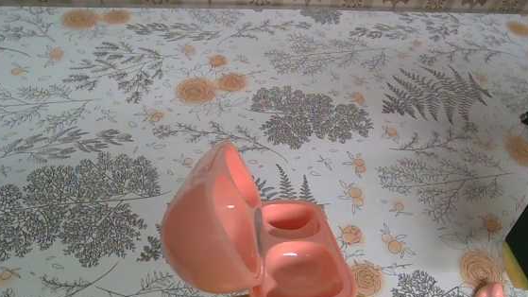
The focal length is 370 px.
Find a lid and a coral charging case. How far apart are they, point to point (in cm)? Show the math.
Lid: at (212, 218), depth ≈ 6.8 cm
Coral charging case: at (229, 242), depth ≈ 6.9 cm
Offset in the image plane ≈ 0.5 cm
Depth offset = 6.9 − 6.8 = 0.1 cm
Total distance = √(offset in the image plane² + depth offset²) = √(0.5² + 0.1²) = 0.5 cm
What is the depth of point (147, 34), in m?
0.434
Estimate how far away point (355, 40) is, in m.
0.485
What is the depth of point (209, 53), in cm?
43.0
